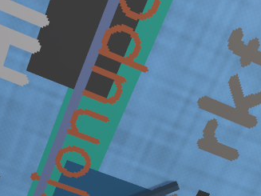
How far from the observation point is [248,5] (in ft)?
0.475

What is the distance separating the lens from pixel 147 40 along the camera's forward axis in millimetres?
144

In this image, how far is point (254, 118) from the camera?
6.11 inches

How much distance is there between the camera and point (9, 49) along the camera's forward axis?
139 millimetres

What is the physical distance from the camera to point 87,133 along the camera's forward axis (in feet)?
0.491

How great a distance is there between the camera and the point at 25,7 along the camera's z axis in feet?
0.449

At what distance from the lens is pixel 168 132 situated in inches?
6.02

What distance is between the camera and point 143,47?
0.144 meters
